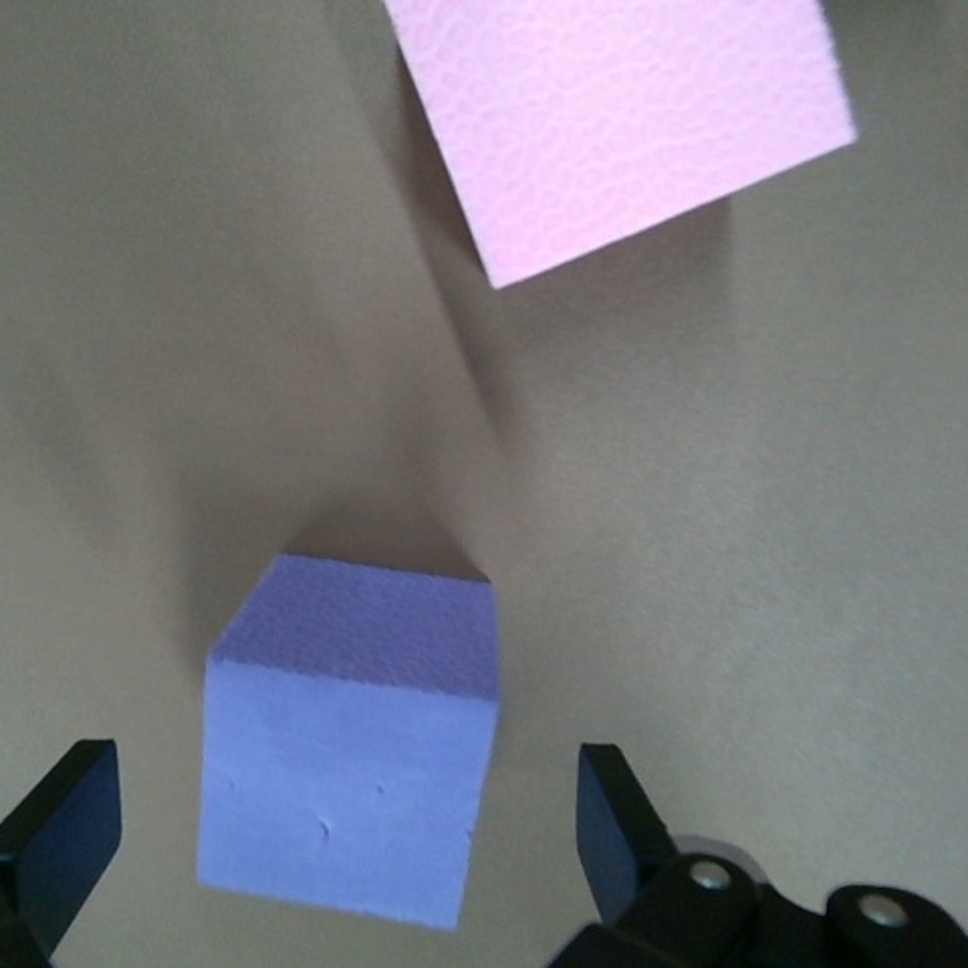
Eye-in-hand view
[request] If this photo were flipped horizontally, left to right, would the purple block located at <353, 674> be on the left or right side of the pink block located at <589, 119>?
A. right
B. left
[reply] A
[request] If the pink block located at <589, 119> were pushed toward the right edge of the photo, would it get horizontally farther from the purple block located at <353, 674>?
A. no
B. yes
[reply] B
